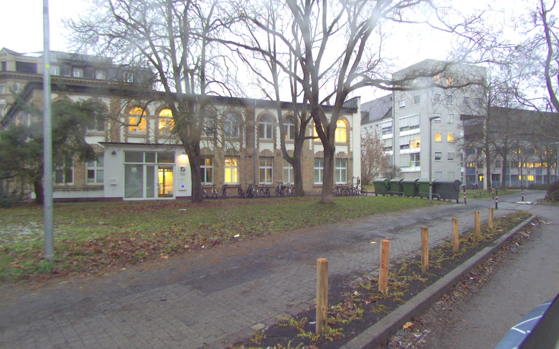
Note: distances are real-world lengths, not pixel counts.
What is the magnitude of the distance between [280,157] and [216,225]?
58.4 ft

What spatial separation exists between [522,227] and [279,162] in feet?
61.5

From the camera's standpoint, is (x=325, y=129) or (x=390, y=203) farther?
(x=390, y=203)

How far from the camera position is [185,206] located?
48.3 feet

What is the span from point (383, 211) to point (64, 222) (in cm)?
1111

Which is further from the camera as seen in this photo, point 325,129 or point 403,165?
point 403,165

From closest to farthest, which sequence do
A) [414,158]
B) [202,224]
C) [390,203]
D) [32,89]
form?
[202,224] < [390,203] < [32,89] < [414,158]

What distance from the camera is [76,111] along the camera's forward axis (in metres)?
15.6

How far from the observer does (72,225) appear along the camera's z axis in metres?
9.23

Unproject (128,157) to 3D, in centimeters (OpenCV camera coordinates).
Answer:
(-1101, -116, 2239)

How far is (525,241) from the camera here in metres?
7.44

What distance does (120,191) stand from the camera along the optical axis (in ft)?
67.0

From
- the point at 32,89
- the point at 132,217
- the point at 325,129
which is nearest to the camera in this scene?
the point at 132,217

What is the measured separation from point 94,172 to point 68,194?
260 cm

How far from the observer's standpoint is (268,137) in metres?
30.4

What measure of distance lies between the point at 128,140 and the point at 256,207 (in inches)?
566

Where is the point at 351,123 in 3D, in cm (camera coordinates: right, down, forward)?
(651, -450, 2836)

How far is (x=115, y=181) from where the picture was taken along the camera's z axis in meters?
20.3

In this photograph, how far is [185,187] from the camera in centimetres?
2161

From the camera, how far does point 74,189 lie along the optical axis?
19667 millimetres

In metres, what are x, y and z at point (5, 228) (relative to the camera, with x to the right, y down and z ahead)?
(-7.67, 1.45, 8.52)

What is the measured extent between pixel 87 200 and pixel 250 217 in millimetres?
15302
